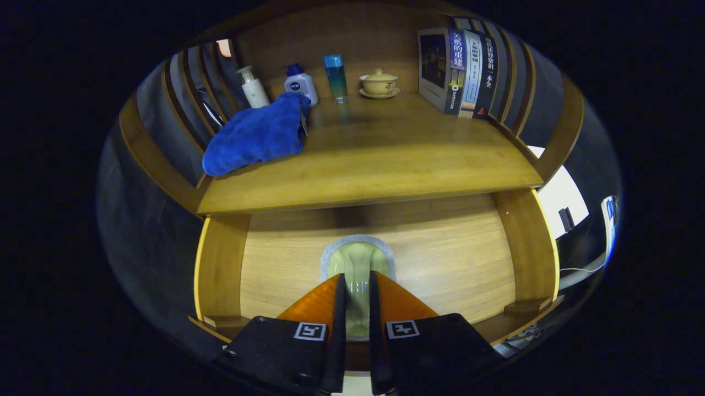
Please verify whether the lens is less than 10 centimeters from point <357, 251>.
No.
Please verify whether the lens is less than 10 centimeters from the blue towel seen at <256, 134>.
No.
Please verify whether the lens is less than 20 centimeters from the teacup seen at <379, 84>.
No.
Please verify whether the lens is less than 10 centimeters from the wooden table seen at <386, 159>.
No.
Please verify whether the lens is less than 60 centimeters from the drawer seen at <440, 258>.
Yes.
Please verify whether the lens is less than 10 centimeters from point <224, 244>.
No.
